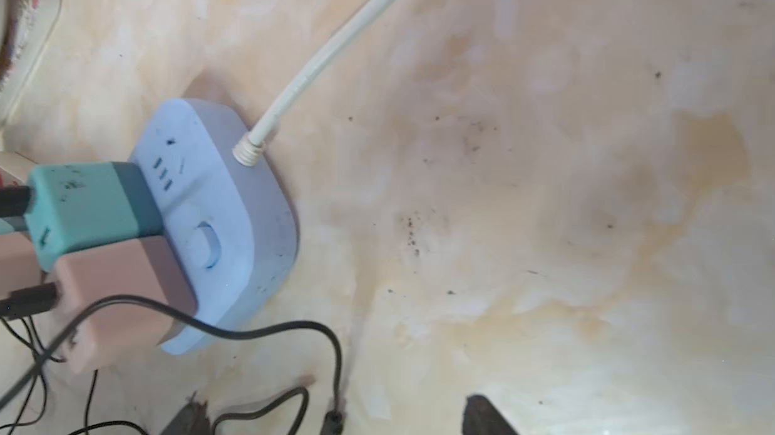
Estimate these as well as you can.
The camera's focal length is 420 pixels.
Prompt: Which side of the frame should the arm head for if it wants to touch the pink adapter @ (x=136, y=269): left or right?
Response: left

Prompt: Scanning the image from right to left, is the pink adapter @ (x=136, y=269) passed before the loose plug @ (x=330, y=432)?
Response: no

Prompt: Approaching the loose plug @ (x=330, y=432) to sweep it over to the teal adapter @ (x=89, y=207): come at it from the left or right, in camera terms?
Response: right

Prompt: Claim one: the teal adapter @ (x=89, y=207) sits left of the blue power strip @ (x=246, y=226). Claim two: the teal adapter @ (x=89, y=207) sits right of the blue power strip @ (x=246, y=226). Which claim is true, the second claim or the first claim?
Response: the first claim

